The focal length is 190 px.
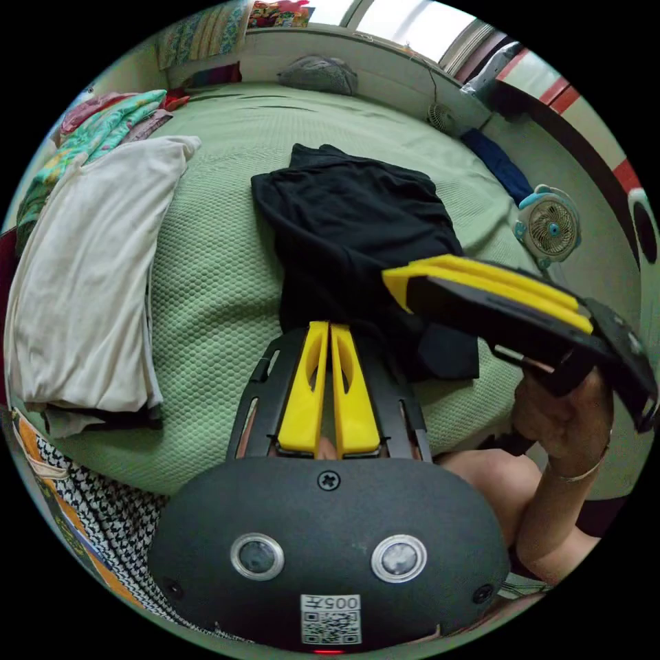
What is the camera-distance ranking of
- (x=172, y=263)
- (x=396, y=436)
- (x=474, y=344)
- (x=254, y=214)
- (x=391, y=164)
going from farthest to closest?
(x=391, y=164)
(x=474, y=344)
(x=254, y=214)
(x=172, y=263)
(x=396, y=436)

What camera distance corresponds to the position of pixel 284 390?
0.080 meters

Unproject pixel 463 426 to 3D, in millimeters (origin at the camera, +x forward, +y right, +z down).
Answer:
(205, 173, 121)

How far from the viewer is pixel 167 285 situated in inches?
5.64

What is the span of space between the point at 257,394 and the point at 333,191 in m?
0.256

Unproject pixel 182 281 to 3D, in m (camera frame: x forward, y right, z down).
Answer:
(0.147, -0.144, -0.051)

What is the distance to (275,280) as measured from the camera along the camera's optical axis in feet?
0.570

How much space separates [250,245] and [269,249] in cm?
2.0

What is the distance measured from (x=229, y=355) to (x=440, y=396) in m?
0.229

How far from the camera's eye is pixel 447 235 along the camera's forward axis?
226mm

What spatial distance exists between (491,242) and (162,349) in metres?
0.562

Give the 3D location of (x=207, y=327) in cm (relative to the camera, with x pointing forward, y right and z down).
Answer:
(15.3, -11.3, -0.7)

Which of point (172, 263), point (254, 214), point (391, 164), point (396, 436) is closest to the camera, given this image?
point (396, 436)

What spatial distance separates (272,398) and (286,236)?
15.7 centimetres

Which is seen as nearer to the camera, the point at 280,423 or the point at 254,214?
the point at 280,423

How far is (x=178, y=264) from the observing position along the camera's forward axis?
14.8 centimetres

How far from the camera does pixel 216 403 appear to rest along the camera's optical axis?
148mm

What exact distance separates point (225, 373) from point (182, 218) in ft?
0.599

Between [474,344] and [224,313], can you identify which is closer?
[224,313]

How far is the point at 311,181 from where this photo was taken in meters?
0.204

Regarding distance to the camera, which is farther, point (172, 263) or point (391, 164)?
point (391, 164)

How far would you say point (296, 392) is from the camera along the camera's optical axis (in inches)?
3.14

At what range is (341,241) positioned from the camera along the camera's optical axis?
19.5 centimetres
